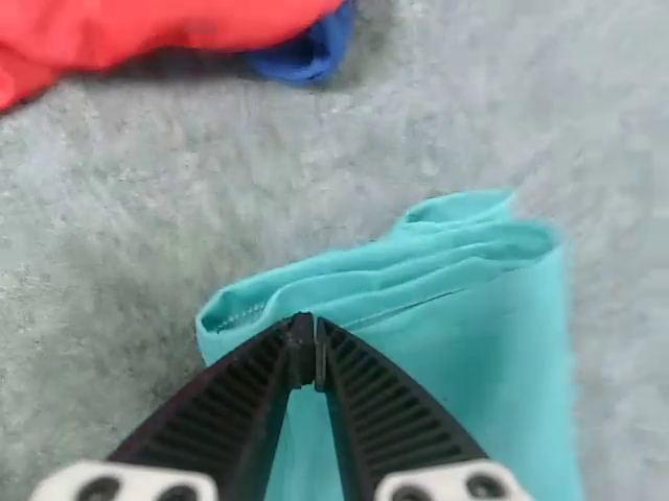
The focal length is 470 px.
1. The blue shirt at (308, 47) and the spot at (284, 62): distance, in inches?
Measured in 3D, the distance from the blue shirt at (308, 47) to the spot at (284, 62) is 0.4 inches.
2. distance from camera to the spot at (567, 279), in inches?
From the viewpoint of this photo, the spot at (567, 279) is 8.3 inches away.
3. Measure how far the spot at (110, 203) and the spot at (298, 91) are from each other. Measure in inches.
The estimated distance from the spot at (298, 91) to the spot at (110, 203) is 3.2 inches.
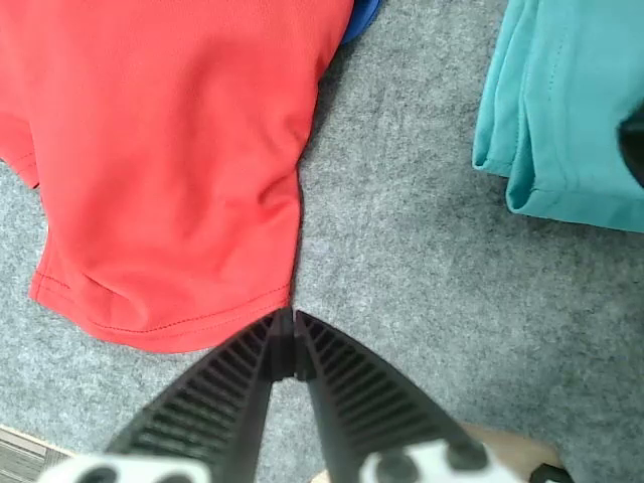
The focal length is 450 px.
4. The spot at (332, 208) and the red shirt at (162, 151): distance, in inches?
Measured in 3D, the distance from the spot at (332, 208) to the red shirt at (162, 151) is 3.4 inches.
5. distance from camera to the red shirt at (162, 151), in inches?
From the viewpoint of this photo, the red shirt at (162, 151) is 8.0 inches away.
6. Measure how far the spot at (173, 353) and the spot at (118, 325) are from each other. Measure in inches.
The estimated distance from the spot at (118, 325) to the spot at (173, 353) is 1.3 inches.
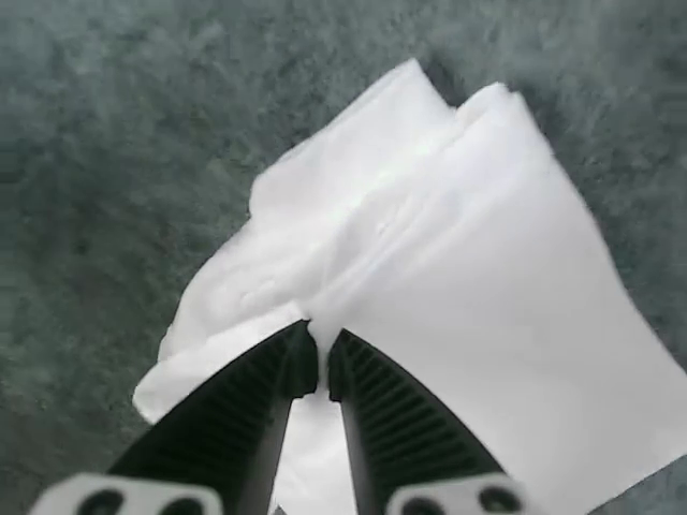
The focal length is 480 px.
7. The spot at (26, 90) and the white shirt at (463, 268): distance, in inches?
Measured in 3D, the distance from the spot at (26, 90) to the white shirt at (463, 268) is 5.7 inches.
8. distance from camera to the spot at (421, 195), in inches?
From the viewpoint of this photo, the spot at (421, 195) is 5.6 inches away.
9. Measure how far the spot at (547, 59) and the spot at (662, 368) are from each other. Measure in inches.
The estimated distance from the spot at (662, 368) to the spot at (547, 59) is 4.4 inches.
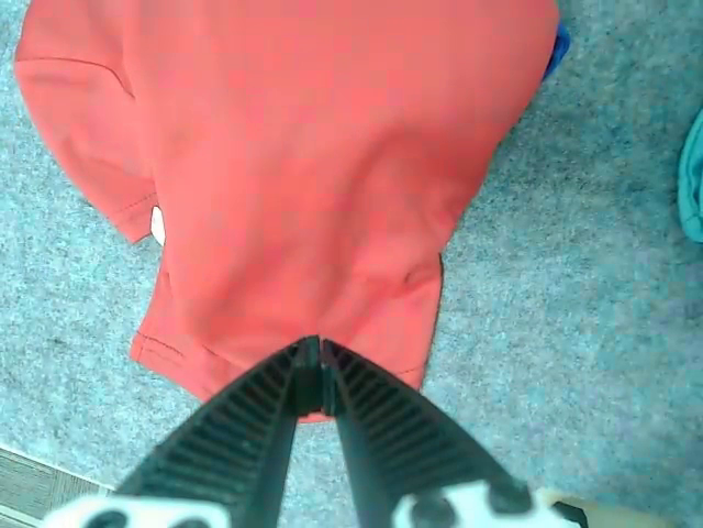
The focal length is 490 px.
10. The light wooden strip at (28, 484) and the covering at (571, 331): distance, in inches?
Measured in 3D, the distance from the light wooden strip at (28, 484) to the covering at (571, 331) is 49.8 inches.
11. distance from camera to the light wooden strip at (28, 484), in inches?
From the viewpoint of this photo, the light wooden strip at (28, 484) is 42.9 inches away.
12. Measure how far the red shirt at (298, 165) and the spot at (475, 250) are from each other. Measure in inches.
The estimated distance from the spot at (475, 250) to the red shirt at (298, 165) is 3.9 inches.
